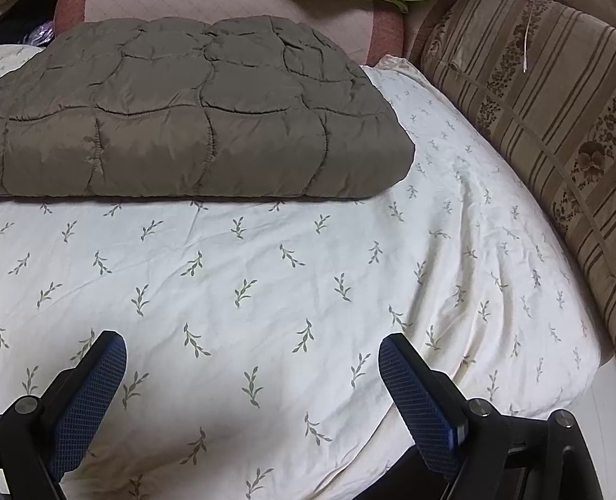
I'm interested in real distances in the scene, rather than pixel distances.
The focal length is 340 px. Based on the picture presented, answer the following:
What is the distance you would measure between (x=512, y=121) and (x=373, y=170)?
37.6 centimetres

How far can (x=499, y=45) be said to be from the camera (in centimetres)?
48.7

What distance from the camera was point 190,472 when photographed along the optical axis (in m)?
0.17

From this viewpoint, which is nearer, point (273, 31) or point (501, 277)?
point (501, 277)

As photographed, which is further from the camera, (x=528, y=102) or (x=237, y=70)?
(x=528, y=102)

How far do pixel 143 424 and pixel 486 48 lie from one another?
0.77 metres

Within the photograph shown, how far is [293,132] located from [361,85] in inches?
5.58

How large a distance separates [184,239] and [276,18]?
0.37 metres

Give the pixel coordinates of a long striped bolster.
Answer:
(588, 147)

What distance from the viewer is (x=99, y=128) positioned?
22.9cm

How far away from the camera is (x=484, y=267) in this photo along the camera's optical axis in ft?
1.04

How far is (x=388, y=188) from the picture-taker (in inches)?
14.18

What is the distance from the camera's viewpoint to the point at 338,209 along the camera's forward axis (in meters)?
0.34

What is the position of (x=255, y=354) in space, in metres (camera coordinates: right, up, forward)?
(-0.035, -0.073, 0.225)

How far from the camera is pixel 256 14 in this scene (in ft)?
1.83

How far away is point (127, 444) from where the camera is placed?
165mm

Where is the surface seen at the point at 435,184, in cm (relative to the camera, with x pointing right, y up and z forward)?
(16.0, 7.9, 39.4)

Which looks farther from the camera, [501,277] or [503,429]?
[501,277]
